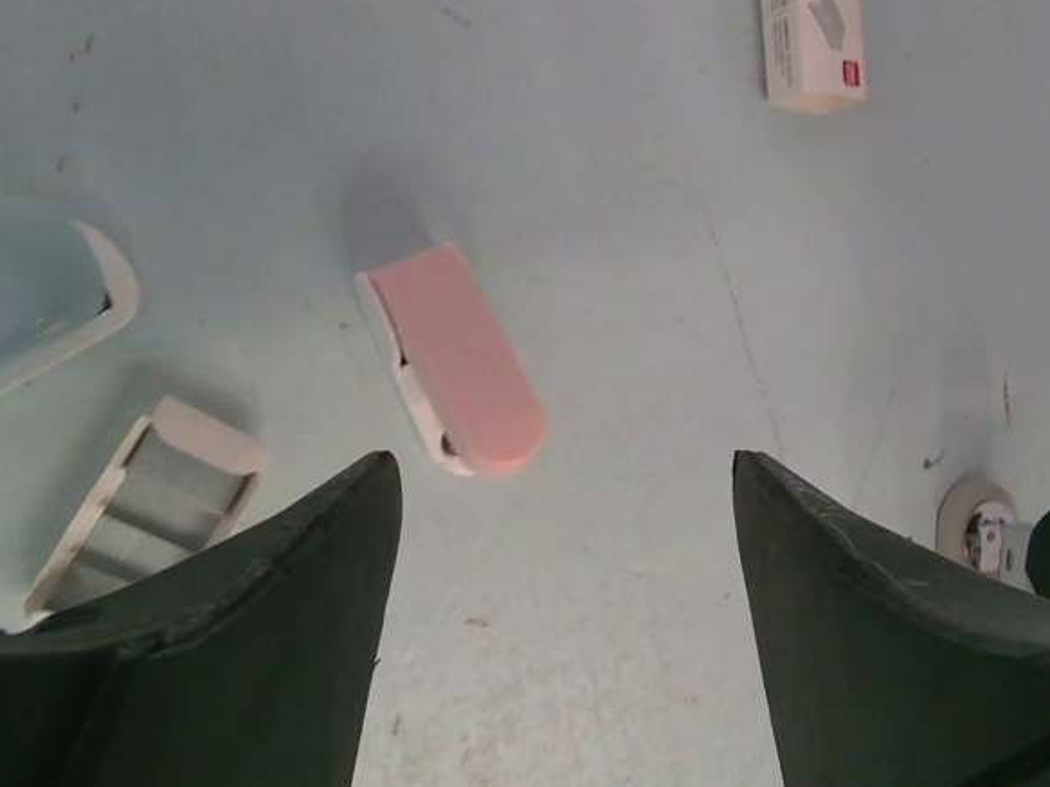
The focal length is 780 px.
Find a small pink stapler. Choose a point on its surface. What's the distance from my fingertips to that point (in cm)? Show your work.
Where the fingertips would meet: at (565, 471), depth ≈ 14.9 cm
Small pink stapler: at (443, 348), depth ≈ 19.2 cm
Forward = object depth - fingertip depth = 19.2 - 14.9 = 4.3 cm
Right of the fingertips ≈ -3.0 cm
Down from the fingertips ≈ -2.5 cm
Total distance = √(forward² + right² + down²) = √(4.3² + (-3.0)² + (-2.5)²) = 5.8 cm
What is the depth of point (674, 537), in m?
0.261
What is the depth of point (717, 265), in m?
0.264
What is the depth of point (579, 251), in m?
0.246
